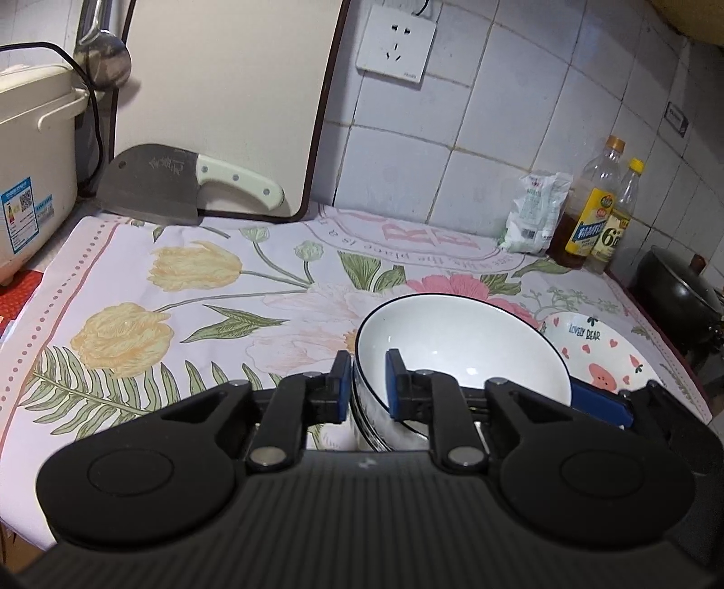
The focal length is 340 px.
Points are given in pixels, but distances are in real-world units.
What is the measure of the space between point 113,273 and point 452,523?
342mm

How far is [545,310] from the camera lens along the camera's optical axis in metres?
0.404

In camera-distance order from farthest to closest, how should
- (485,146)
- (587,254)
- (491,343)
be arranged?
(587,254) > (485,146) > (491,343)

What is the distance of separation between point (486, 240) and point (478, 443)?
0.512 meters

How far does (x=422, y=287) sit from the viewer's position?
1.227ft

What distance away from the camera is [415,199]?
0.496 meters

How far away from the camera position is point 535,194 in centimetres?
46.8

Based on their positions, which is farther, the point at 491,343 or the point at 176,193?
the point at 176,193

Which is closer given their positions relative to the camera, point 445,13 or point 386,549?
point 386,549

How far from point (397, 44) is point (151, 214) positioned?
1.210 feet

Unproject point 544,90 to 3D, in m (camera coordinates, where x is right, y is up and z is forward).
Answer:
(0.275, 0.287, 0.403)

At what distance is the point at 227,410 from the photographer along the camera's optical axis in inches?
2.99

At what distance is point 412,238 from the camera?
1.519 feet

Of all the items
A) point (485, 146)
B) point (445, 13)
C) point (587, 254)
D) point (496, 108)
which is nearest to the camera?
point (445, 13)

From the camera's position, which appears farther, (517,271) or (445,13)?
(517,271)

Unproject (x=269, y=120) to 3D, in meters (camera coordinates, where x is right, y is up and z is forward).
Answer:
(-0.110, 0.183, 0.349)

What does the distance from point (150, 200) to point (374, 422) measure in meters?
0.372

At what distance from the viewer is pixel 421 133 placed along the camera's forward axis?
43.5 cm

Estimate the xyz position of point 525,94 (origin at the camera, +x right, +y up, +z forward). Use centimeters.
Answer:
(23.9, 27.4, 40.7)

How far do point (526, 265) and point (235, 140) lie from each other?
0.450 m

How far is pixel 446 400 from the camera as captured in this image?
3.35 inches

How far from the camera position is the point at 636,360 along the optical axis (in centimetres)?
28.5

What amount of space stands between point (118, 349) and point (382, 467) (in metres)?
0.248
